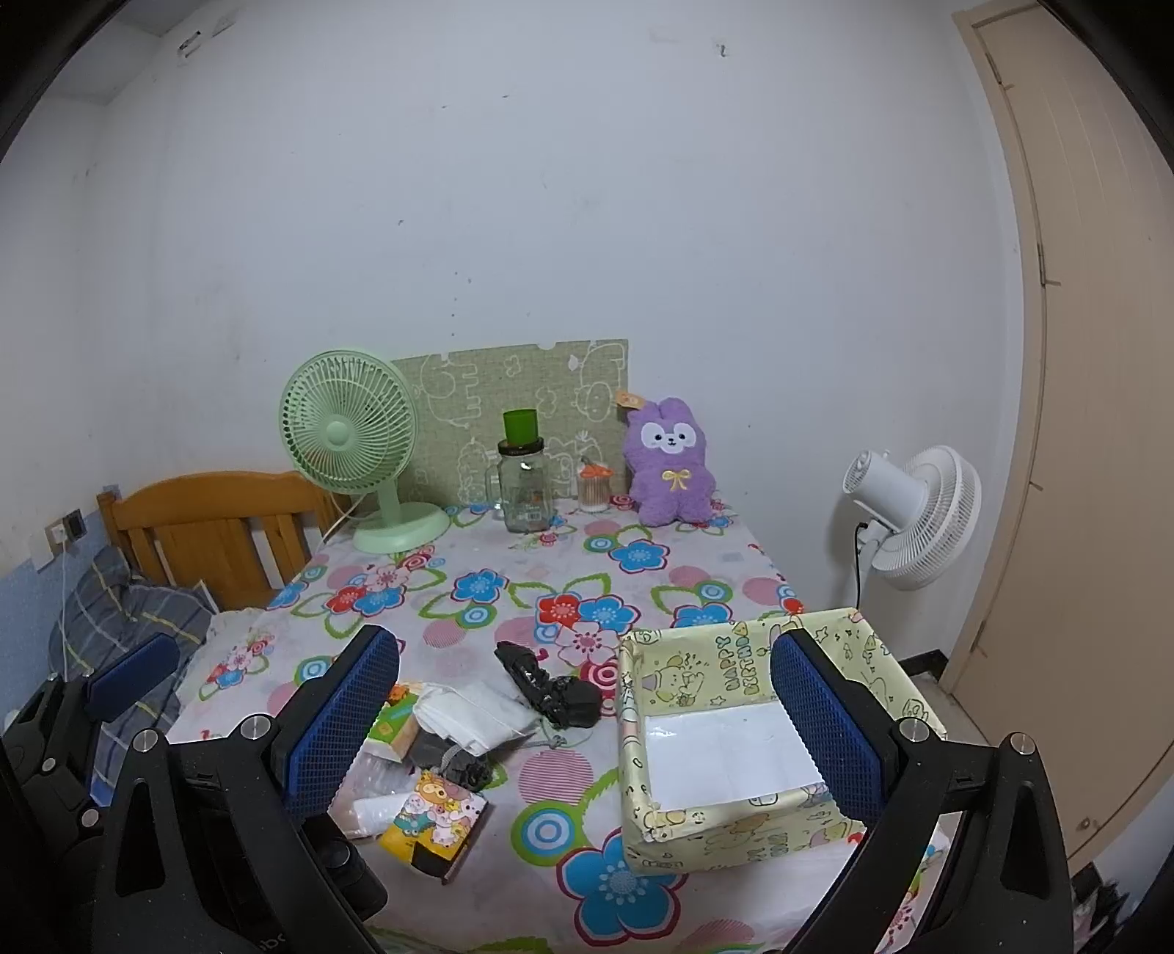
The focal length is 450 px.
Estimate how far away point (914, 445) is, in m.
0.821
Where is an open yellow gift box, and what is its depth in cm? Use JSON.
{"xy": [749, 734], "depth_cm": 31.3}
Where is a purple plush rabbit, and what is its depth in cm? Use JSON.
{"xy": [670, 464], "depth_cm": 69.6}
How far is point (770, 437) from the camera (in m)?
0.811
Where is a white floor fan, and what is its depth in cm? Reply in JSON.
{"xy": [918, 514], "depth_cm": 65.4}
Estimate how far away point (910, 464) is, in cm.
72.4
